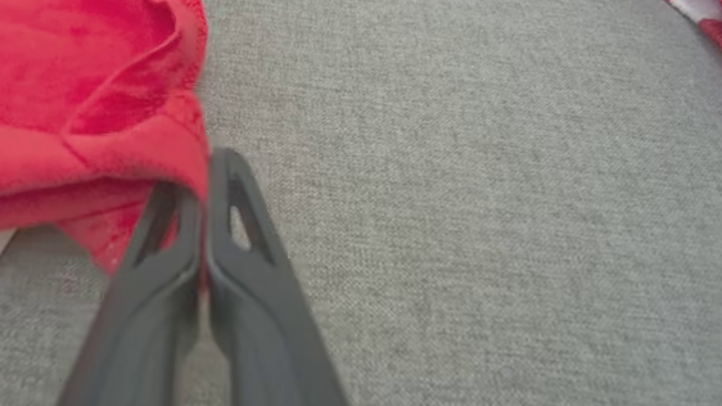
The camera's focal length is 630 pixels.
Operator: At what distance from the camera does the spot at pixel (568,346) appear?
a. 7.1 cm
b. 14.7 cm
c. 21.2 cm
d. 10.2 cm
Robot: b
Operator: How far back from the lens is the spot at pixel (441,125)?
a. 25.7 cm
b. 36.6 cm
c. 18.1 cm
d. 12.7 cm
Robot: c
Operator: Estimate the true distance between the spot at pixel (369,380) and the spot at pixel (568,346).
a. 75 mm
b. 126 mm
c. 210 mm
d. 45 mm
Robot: d
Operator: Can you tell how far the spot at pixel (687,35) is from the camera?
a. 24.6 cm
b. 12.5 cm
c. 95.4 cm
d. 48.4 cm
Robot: a
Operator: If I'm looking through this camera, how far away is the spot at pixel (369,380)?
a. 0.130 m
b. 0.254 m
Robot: a
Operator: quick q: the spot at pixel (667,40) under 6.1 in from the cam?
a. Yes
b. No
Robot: b
